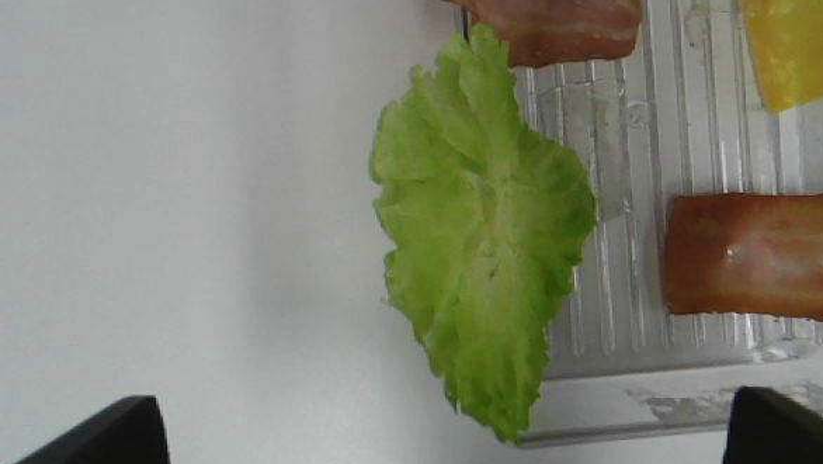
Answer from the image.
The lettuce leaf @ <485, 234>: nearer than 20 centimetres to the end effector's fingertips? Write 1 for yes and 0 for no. 1
